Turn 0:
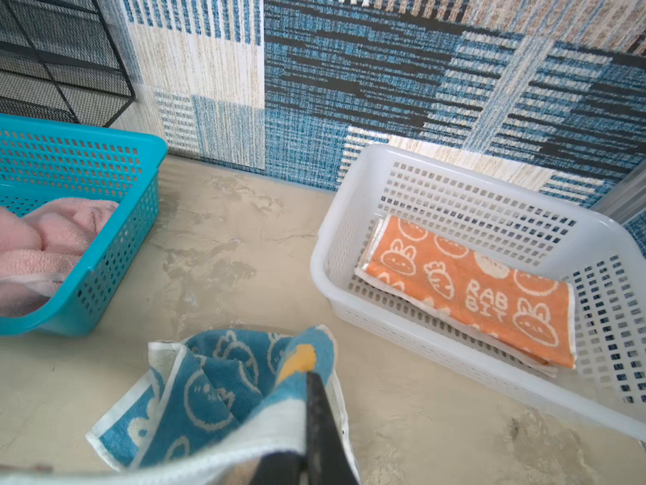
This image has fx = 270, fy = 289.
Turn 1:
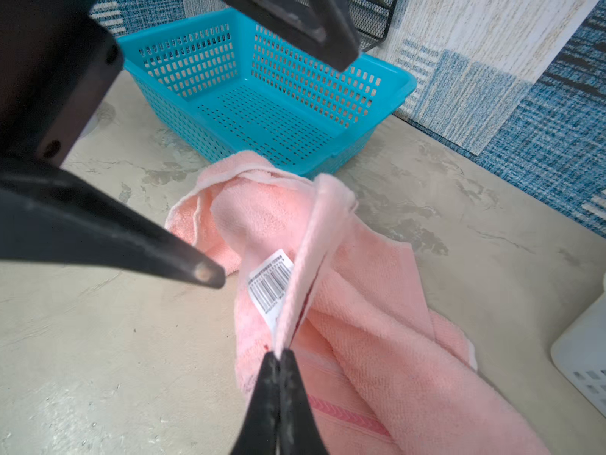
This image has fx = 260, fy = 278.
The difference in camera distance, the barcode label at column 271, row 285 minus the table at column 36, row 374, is -7.1 cm.
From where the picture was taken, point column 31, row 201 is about 4.7 cm away.
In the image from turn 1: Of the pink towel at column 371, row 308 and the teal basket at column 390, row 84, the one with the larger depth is the teal basket.
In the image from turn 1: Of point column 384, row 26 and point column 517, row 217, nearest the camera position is point column 517, row 217.
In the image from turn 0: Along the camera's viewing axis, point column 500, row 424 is 31.5 cm out.
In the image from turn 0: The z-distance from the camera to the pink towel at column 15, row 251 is 21.1 cm.
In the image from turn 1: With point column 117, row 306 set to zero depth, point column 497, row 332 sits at 4.1 cm.
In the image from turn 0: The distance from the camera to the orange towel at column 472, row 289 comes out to 39.0 cm.
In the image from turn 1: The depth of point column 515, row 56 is 37.4 cm.
